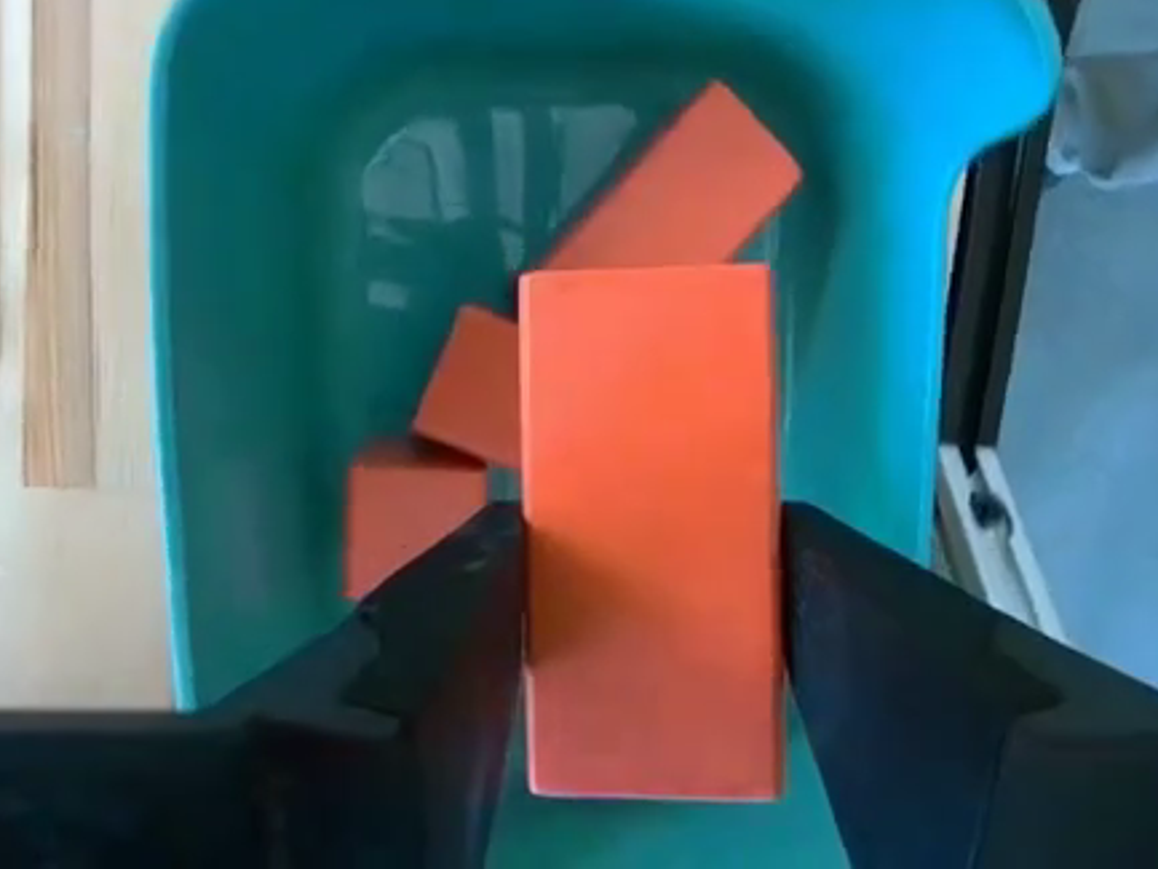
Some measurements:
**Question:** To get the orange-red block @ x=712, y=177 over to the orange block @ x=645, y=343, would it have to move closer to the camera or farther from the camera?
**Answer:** closer

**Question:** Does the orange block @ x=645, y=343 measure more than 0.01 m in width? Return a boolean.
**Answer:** true

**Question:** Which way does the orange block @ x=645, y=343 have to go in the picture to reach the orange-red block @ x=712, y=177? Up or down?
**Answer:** up

